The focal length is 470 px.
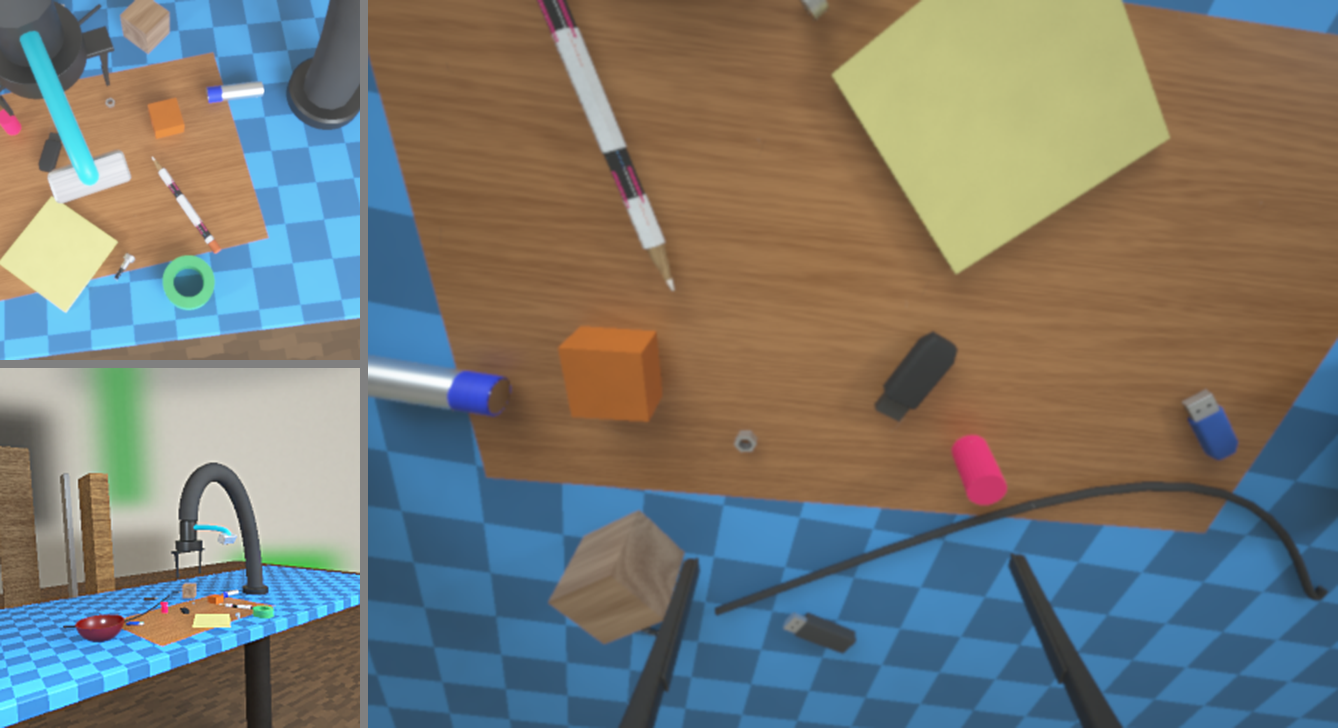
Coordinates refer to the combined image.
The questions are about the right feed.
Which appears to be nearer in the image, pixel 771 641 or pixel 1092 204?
pixel 1092 204

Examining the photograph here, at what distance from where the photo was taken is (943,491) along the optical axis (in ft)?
0.874

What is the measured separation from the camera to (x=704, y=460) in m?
0.247

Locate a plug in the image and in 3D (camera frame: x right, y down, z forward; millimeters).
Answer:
(917, 375), at (28, 4, 215)

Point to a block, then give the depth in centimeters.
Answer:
(611, 373), 19.4 centimeters

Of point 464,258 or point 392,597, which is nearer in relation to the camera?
point 464,258

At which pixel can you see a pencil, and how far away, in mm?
[588,86], 152 mm

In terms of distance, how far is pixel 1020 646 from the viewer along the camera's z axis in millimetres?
345

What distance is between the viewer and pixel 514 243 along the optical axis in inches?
7.26

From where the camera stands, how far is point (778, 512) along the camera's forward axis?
268 millimetres

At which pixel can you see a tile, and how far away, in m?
(1008, 87), 0.164 m

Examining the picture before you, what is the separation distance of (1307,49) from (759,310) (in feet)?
0.730

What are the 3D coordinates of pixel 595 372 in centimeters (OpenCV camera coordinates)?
(-10.8, 0.3, 19.3)

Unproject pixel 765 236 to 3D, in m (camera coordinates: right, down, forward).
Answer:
(-0.037, -0.053, 0.190)

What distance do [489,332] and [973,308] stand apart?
21.7 centimetres

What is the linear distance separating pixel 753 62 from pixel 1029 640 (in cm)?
38.0

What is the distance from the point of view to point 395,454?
23.3 cm

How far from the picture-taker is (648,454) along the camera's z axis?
242 mm

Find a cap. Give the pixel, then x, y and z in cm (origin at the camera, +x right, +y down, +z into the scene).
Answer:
[977, 469], at (5.8, 4.9, 22.7)

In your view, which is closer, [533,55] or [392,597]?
[533,55]

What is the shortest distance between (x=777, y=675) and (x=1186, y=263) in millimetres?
363

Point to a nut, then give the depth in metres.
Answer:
(744, 445), 0.241 metres

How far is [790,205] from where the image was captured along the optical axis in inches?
7.26
